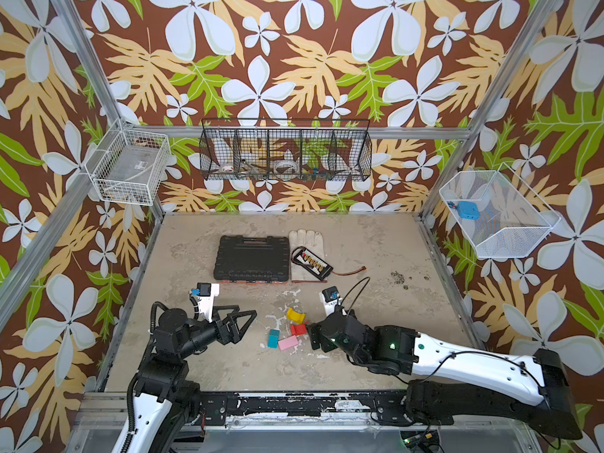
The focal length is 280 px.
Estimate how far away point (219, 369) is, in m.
0.829
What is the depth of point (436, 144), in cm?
101.0
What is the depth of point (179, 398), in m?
0.644
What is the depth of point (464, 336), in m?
0.905
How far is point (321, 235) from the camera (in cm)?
113.0
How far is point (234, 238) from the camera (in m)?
1.066
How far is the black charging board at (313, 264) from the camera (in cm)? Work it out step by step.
True size ≈ 14.7 cm
Edge pixels: (297, 252), (329, 276)
Apparent size = √((329 − 297)² + (276 − 252)²) = 40 px
Depth = focal length × true size ÷ apparent size = 280 × 14.7 ÷ 40 = 102.9 cm
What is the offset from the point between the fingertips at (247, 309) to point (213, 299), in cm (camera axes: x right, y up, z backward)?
-7.1, 4.0, 6.5
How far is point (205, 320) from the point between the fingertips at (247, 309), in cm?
11.0
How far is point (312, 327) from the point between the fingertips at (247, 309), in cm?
17.4
